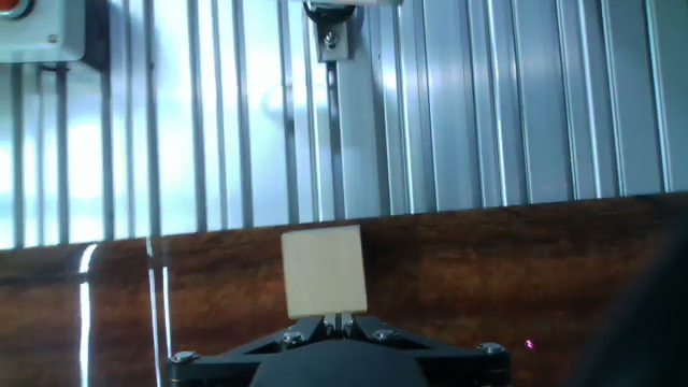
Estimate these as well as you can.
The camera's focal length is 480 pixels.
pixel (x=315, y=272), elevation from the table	57 mm
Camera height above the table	413 mm
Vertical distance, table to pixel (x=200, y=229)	0 mm
